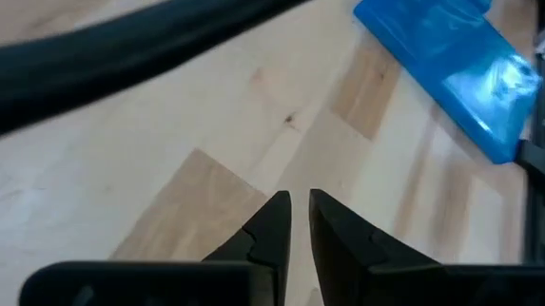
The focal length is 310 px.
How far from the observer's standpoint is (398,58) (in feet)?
0.81

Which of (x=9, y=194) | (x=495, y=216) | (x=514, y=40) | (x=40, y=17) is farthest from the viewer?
(x=514, y=40)

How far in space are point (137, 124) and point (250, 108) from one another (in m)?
0.06

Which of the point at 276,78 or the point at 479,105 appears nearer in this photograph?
the point at 276,78

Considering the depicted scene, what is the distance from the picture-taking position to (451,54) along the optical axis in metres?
0.26

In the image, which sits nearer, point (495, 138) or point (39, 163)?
point (39, 163)

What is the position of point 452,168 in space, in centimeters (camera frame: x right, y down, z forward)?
(13.5, 1.2, 22.8)

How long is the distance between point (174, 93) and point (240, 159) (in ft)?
0.16

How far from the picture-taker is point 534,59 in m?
0.34

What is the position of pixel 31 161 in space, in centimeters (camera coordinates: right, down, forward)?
(-10.3, 0.3, 13.1)

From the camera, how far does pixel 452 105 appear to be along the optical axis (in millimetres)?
243

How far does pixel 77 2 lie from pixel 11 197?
106 millimetres

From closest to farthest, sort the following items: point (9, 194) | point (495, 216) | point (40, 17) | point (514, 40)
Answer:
point (9, 194) → point (40, 17) → point (495, 216) → point (514, 40)

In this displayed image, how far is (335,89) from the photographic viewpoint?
211mm

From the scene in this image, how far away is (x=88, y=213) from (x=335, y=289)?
11.0 cm

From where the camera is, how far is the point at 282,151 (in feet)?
0.59

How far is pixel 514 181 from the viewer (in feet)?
0.82

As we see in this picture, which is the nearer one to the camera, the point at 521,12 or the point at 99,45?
the point at 99,45

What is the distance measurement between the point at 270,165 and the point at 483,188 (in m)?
0.18

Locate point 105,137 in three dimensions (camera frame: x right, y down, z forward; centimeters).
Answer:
(-7.9, -0.7, 14.5)

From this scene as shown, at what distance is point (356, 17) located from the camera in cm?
24.7

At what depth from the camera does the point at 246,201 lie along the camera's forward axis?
0.527 ft

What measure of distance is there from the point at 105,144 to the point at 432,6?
0.917 feet
